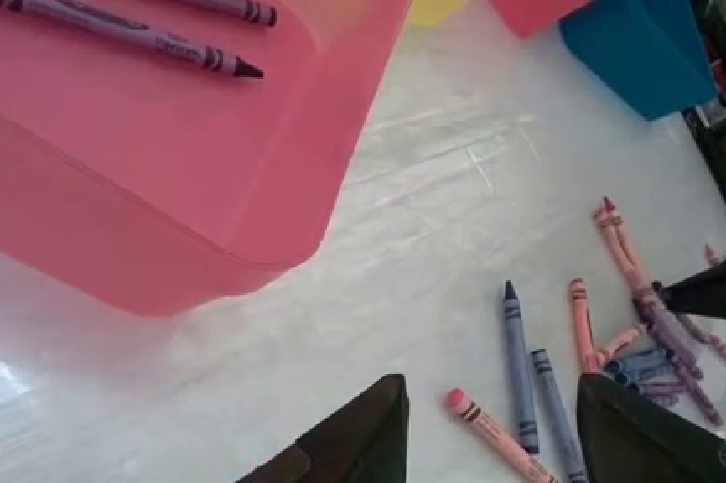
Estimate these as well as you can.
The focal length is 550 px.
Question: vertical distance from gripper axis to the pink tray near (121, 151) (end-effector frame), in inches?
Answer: Up 1.7 in.

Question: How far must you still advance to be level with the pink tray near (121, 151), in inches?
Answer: About 3.3 in.

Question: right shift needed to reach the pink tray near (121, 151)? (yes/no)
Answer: No.

